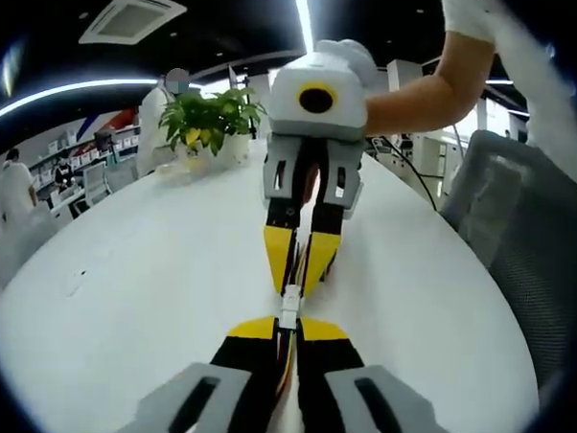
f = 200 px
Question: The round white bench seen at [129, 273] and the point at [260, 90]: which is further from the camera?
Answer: the point at [260, 90]

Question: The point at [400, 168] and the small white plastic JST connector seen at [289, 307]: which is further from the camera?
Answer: the point at [400, 168]

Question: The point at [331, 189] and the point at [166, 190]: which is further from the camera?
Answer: the point at [166, 190]

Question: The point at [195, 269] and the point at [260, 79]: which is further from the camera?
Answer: the point at [260, 79]

